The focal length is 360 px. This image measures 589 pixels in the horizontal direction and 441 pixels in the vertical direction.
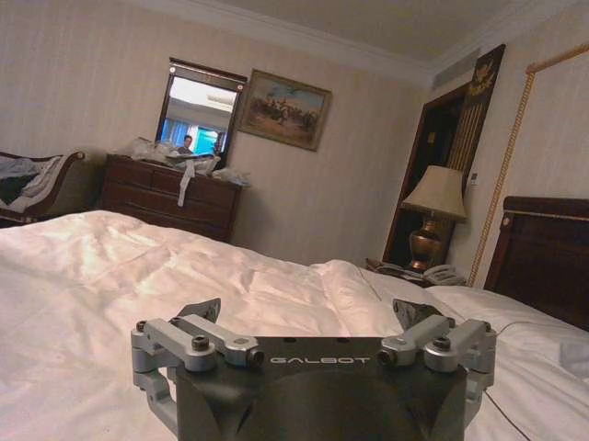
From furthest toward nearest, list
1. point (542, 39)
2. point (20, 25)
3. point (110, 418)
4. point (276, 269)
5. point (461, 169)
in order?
point (20, 25)
point (461, 169)
point (542, 39)
point (276, 269)
point (110, 418)

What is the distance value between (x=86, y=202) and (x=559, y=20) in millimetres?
3794

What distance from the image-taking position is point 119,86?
348.1 centimetres

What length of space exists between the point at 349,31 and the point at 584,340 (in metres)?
3.132

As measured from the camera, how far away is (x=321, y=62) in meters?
3.605

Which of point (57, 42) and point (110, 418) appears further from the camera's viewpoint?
point (57, 42)

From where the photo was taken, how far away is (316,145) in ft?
12.095

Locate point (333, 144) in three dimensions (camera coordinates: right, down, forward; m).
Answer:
(0.451, -0.804, 3.704)

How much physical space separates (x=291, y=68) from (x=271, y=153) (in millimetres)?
873

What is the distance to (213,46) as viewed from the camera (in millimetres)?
3508

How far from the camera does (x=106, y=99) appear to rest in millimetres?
3485

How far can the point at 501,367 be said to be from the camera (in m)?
0.745

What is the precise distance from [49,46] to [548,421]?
4389 mm

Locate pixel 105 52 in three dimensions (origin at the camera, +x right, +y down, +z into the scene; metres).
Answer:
(-1.773, -1.641, 3.438)

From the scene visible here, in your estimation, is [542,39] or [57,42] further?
[57,42]

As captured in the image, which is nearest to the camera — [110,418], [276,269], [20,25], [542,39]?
[110,418]

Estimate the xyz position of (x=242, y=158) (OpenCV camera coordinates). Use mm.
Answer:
(-476, -652, 3647)

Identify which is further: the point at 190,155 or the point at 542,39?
the point at 190,155

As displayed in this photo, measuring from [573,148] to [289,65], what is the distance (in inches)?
102.80

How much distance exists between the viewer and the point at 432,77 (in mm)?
3651

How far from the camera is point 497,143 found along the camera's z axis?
2.335 metres

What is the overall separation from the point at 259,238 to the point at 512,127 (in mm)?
2407

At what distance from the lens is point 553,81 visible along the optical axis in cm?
196.8
